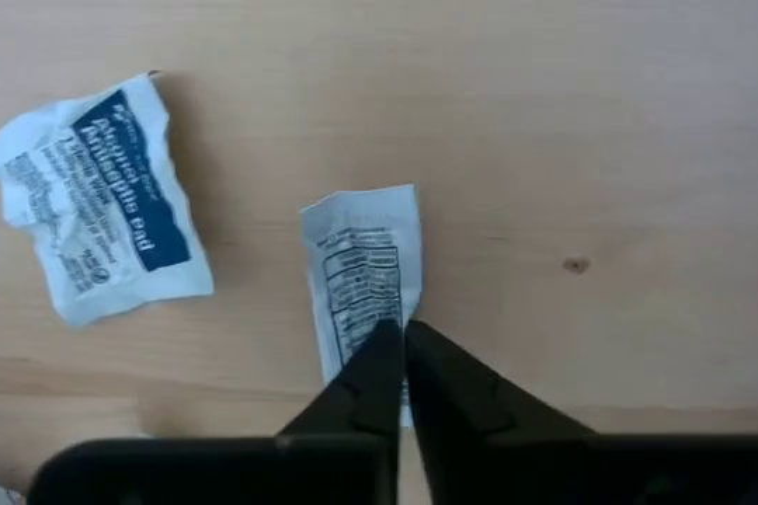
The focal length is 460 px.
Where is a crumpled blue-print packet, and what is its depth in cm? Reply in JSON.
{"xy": [94, 198], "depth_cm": 9.6}
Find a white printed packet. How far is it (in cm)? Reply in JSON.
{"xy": [365, 282], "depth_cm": 10.2}
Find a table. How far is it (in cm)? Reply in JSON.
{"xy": [633, 128], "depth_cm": 9.3}
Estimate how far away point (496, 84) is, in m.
0.091
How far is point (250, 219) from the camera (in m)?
0.099
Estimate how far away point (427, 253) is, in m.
0.101
